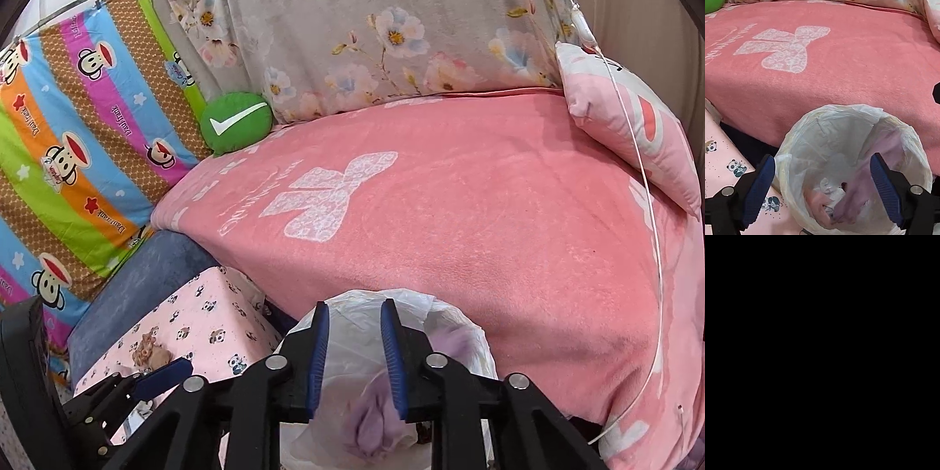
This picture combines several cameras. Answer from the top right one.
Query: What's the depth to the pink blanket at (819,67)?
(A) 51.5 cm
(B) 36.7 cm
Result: (B)
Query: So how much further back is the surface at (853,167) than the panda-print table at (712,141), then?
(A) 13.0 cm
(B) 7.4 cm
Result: (A)
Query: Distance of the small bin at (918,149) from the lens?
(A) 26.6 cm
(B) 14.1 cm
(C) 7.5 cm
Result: (A)
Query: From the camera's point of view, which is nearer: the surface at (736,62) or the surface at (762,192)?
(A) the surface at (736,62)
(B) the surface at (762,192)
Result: (B)
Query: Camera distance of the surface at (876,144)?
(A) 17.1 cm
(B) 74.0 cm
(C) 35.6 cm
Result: (C)
